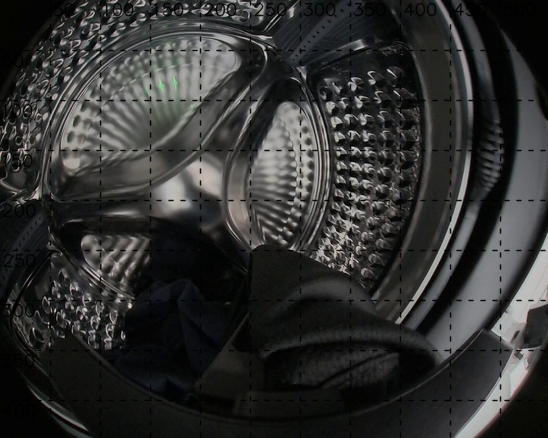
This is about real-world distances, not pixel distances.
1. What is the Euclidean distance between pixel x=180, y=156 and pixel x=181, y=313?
~18.4 centimeters
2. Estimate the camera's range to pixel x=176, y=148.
~13.8 centimeters
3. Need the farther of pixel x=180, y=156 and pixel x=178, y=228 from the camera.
pixel x=178, y=228
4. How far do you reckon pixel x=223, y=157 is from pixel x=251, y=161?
~4.1 centimeters
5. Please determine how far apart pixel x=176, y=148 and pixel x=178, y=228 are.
~10.1 centimeters
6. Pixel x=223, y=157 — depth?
~16.7 centimeters
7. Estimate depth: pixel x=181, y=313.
~14.0 centimeters
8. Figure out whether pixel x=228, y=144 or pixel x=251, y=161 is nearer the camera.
pixel x=228, y=144
